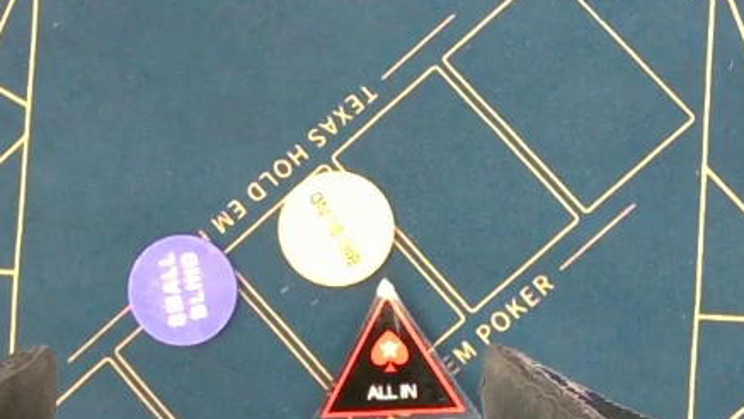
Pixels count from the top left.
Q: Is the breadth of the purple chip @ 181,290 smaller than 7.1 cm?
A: Yes.
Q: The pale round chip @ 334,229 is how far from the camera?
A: Around 31 cm.
